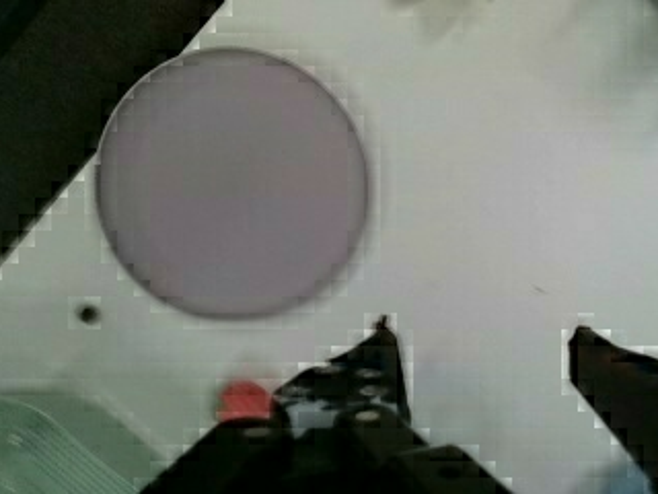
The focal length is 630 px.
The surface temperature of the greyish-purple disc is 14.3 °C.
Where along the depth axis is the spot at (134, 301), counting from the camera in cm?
55 cm
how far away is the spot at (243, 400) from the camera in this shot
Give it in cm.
55 cm
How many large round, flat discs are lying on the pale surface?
There is one large round disc.
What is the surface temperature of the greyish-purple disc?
The surface temperature of the disc is 14.3 °C.
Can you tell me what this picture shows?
A black gripper reaches over a pale surface holding a flat greyish-purple disc, a small red object and a translucent greenish item, with a dark area in the upper left corner.
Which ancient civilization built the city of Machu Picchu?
Machu Picchu was built by the Inca.
